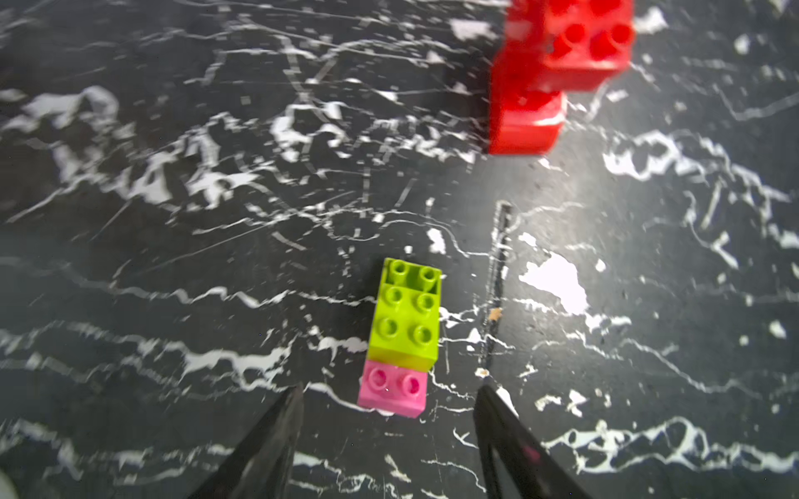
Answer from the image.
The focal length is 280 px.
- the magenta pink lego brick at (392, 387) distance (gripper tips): 4 cm
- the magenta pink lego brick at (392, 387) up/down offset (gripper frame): down: 3 cm
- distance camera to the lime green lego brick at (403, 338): 13 cm
